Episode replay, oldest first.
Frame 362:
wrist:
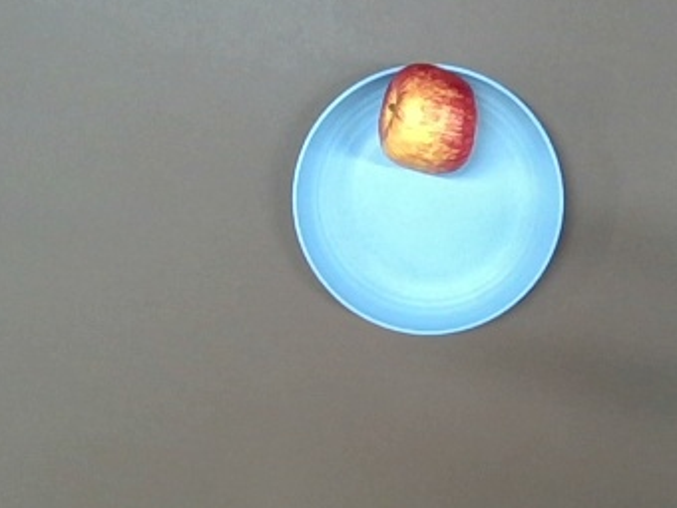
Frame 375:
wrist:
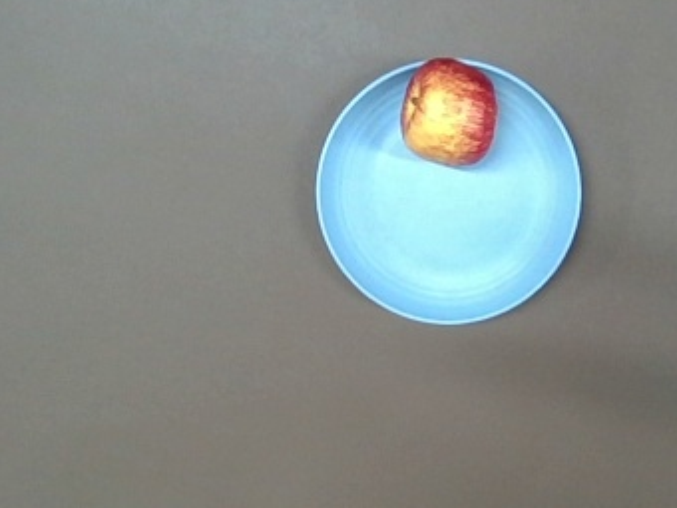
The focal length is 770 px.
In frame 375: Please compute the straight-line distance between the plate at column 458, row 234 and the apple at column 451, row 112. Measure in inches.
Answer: 4.4 inches
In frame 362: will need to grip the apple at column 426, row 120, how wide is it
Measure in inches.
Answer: 2.6 inches
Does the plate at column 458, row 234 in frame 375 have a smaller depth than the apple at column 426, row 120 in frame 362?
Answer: Nope
